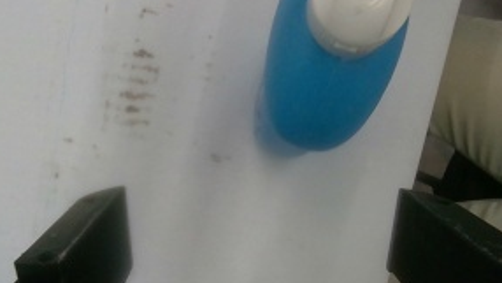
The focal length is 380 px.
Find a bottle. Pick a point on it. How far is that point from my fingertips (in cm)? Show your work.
Where the fingertips would meet: pixel (255, 223), depth ≈ 11.4 cm
Bottle: pixel (337, 36), depth ≈ 12.4 cm
Forward = object depth - fingertip depth = 12.4 - 11.4 = 1.0 cm
Right of the fingertips ≈ 2.8 cm
Down from the fingertips ≈ -6.1 cm
Total distance = √(forward² + right² + down²) = √(1.0² + 2.8² + (-6.1)²) = 6.8 cm
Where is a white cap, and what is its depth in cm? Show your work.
Pixel: (358, 16)
Opposite edges: (308, 21), (404, 21)
Span in pixels = 404 - 308 = 96 px
True span ≈ 3.1 cm
Distance from the camera = focal length · true span / span in pixels = 380 · 3.1 / 96 = 12.3 cm
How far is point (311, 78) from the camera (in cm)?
14.2
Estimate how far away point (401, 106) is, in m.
0.305
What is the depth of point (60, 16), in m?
0.310
